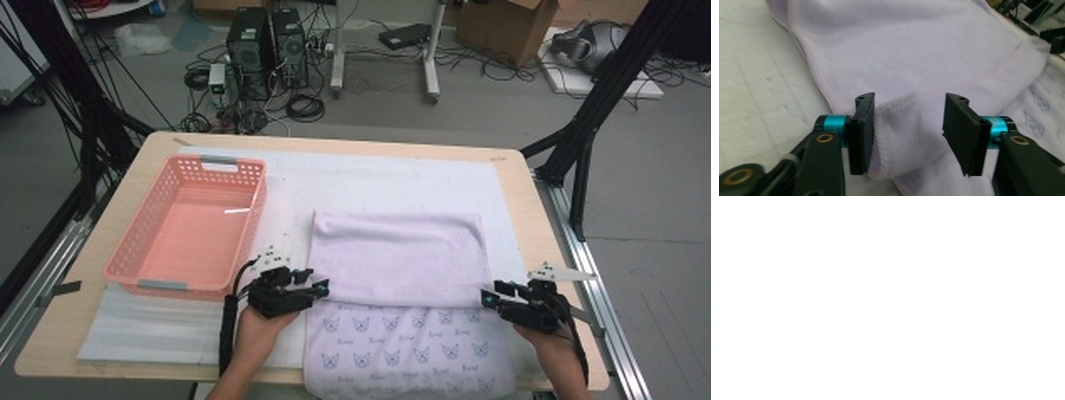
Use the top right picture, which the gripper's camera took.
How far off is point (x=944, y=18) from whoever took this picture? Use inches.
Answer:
Roughly 10.6 inches.
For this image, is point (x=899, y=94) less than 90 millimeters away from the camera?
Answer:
nope
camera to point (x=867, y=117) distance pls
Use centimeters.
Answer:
Roughly 7.6 centimeters from the viewpoint.
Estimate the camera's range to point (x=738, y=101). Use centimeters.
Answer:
Estimated at 10.4 centimeters.
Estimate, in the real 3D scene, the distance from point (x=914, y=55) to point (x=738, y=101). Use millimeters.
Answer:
Roughly 148 millimeters.
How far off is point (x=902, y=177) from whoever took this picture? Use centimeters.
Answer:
9.0 centimeters, roughly.
